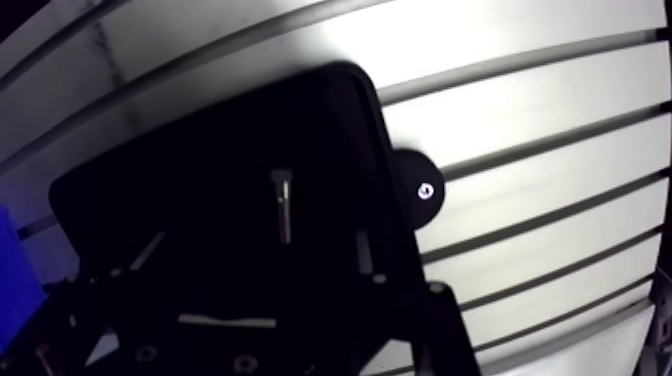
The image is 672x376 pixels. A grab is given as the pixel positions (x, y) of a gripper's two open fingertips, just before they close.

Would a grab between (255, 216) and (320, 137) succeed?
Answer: No

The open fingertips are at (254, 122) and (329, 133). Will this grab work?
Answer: No

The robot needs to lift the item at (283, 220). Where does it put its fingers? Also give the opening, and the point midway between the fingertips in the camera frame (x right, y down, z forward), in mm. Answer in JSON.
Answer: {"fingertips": [[233, 184], [337, 192]], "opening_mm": 53, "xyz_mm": [-24, -5, 193]}

